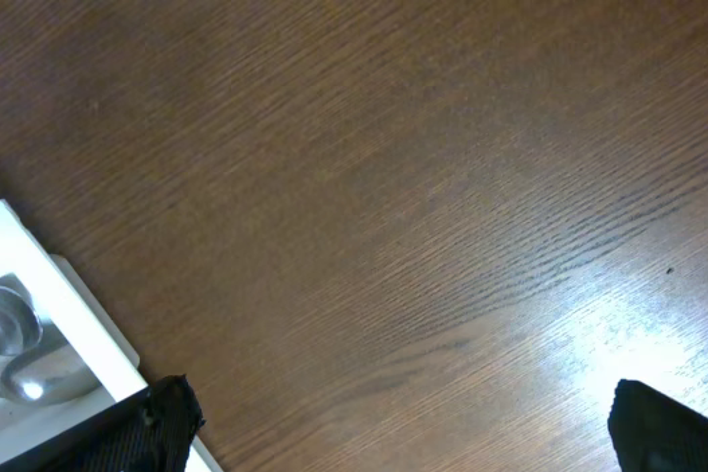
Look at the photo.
### How far off are the gripper fingertips from the spoon at <46, 377>? Answer in a sentence.
Right now, the spoon at <46, 377> is 25.8 cm from the gripper tips.

